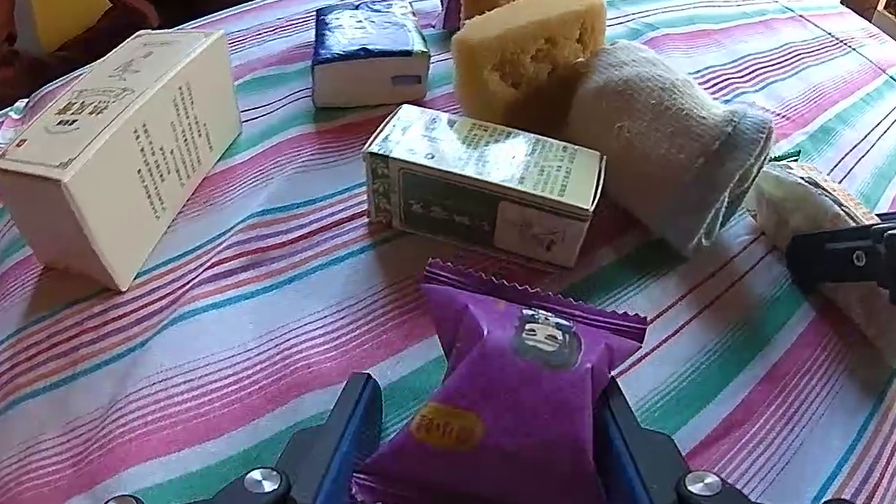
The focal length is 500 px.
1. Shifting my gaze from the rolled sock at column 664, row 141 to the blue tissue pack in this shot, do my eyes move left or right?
left
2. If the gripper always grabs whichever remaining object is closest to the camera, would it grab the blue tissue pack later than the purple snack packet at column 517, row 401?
yes
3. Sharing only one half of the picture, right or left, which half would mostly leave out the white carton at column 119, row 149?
right
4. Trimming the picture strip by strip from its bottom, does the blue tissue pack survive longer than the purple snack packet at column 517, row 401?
yes
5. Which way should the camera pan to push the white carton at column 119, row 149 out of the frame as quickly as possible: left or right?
right
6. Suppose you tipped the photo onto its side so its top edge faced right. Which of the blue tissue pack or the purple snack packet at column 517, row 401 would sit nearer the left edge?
the purple snack packet
